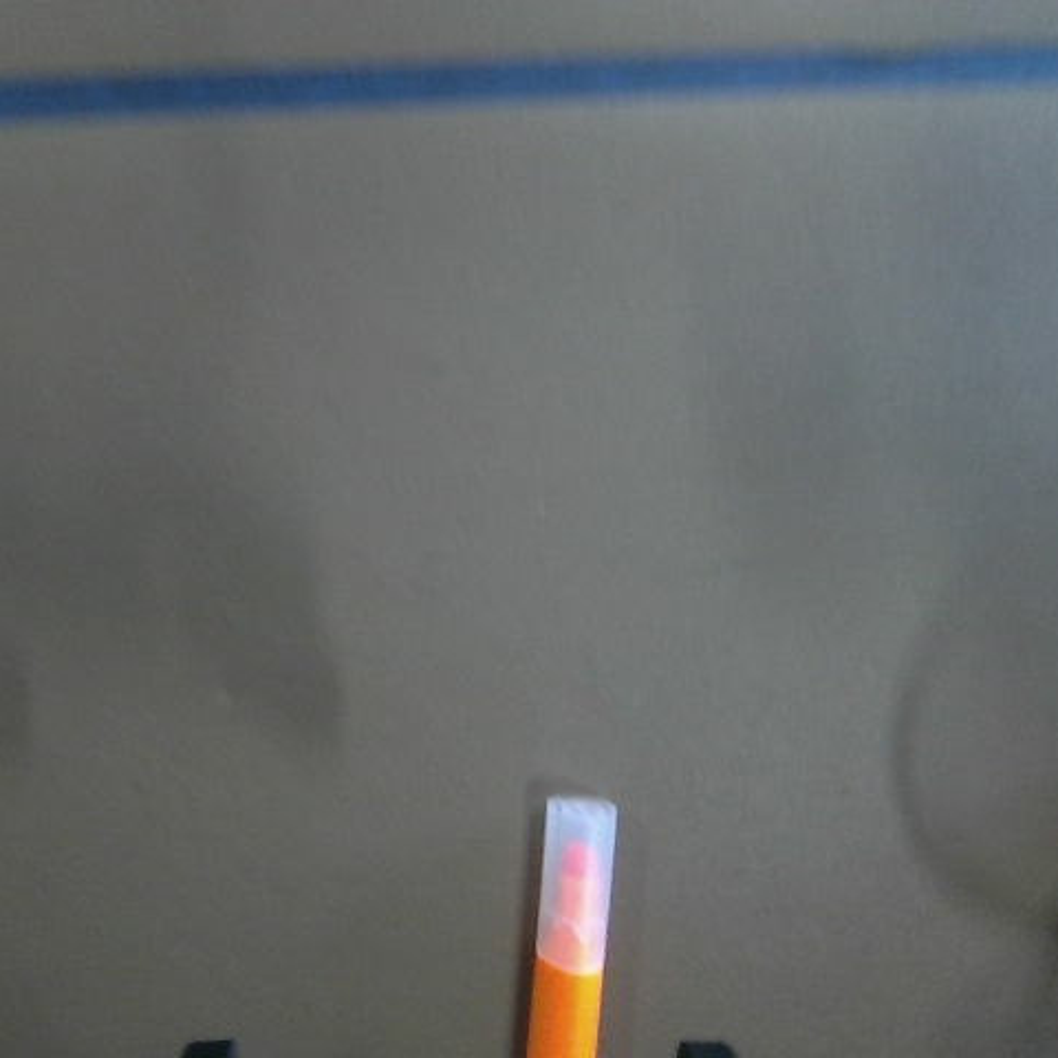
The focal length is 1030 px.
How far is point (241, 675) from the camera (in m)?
0.23
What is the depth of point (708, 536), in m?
0.24
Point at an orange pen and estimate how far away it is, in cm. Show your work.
Pixel: (578, 838)
Endpoints: (539, 926), (605, 931)
Size in the image = √((605 − 539)² + (931 − 926)²) = 66 px
True size ≈ 1.5 cm
Depth = focal length × true size ÷ size in the image = 1030 × 1.5 ÷ 66 = 23.4 cm
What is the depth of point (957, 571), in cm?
24.3
